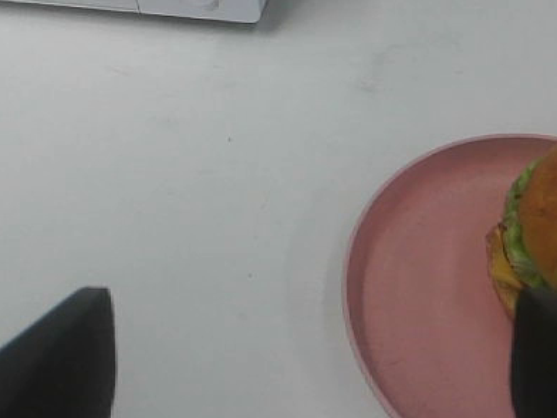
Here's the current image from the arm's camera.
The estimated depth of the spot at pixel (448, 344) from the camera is 37.0 cm.
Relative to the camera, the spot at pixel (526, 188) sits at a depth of 34.0 cm.
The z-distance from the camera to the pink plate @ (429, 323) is 37.8 cm.
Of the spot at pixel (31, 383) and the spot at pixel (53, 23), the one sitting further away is the spot at pixel (53, 23).
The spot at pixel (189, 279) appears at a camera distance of 40.7 cm.
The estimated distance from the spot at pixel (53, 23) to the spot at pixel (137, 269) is 24.5 cm.
